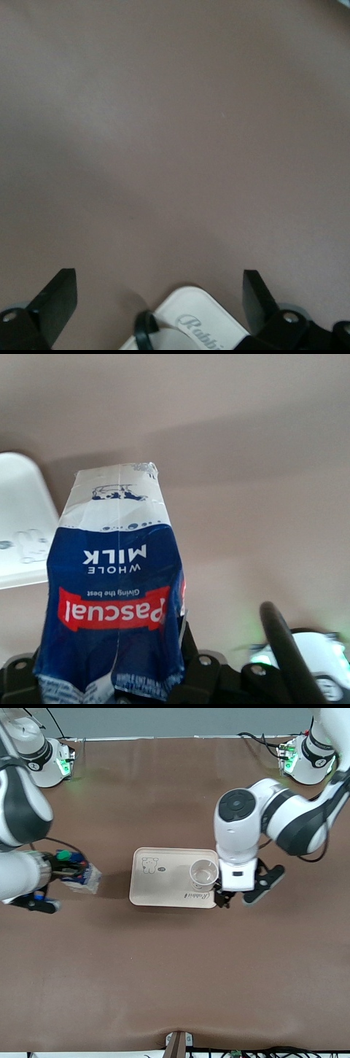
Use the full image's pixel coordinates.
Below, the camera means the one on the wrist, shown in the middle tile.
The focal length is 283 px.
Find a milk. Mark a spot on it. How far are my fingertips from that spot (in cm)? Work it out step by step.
Where the fingertips would meet: at (120, 632), depth ≈ 16.4 cm
Milk: at (116, 587), depth ≈ 13.3 cm
Forward = object depth - fingertip depth = 13.3 - 16.4 = -3.1 cm
Right of the fingertips ≈ 0.0 cm
Down from the fingertips ≈ -3.3 cm
Distance = √(forward² + right² + down²) = √((-3.1)² + 0.0² + (-3.3)²) = 4.5 cm
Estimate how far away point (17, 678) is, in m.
0.10
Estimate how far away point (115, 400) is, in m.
0.33
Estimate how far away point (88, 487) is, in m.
0.21
